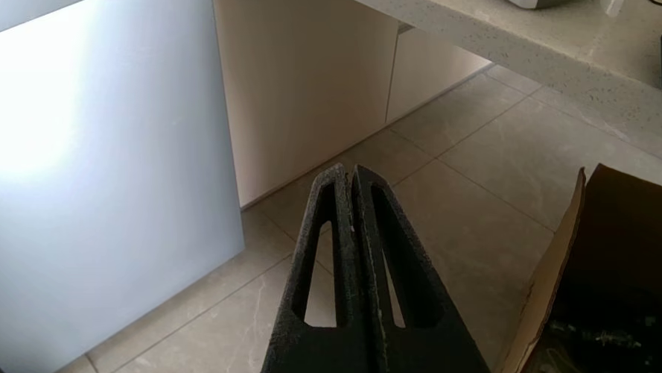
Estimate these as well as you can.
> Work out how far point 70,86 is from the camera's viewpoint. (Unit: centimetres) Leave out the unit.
73.5
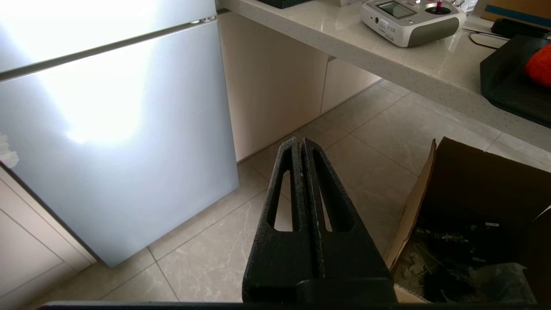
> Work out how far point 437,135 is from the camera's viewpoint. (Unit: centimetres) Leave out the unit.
162.1
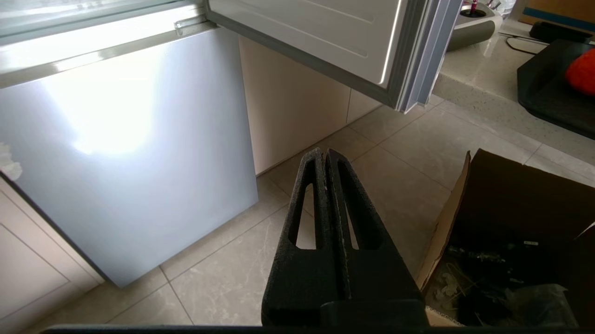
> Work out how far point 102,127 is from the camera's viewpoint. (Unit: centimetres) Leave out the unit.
70.8
